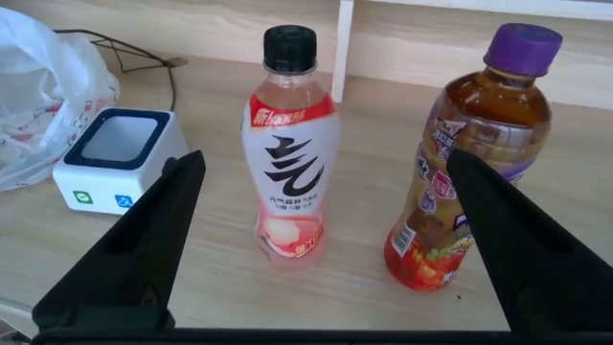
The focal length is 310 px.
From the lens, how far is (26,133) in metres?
0.445

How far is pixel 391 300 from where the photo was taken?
284 millimetres

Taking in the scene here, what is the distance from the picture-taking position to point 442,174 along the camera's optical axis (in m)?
0.198

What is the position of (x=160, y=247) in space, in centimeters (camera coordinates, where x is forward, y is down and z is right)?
(8.5, 2.0, -3.9)

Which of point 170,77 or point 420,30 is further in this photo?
point 170,77

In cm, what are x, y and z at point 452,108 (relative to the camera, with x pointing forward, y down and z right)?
(17.8, -3.6, 8.2)

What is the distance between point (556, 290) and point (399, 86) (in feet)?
1.715

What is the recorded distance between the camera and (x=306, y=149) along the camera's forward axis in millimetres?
186

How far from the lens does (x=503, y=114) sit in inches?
6.48

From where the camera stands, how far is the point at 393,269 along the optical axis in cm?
29.3

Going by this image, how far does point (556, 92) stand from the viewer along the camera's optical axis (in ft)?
1.672

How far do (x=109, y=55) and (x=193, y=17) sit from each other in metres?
0.200

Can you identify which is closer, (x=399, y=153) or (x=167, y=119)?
(x=167, y=119)

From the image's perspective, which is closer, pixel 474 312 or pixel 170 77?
pixel 474 312

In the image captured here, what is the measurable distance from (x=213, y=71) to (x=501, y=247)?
602 mm

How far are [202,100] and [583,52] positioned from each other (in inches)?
23.05

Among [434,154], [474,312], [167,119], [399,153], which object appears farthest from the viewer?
[399,153]

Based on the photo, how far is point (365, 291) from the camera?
28.9 cm

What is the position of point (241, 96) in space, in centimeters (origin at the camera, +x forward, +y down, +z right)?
(53.3, -12.9, -11.0)

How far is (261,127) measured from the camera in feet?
0.595

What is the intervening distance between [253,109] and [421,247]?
17.0 centimetres

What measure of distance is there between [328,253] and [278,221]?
97mm

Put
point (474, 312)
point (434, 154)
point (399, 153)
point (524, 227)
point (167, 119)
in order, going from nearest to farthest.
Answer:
1. point (524, 227)
2. point (434, 154)
3. point (474, 312)
4. point (167, 119)
5. point (399, 153)
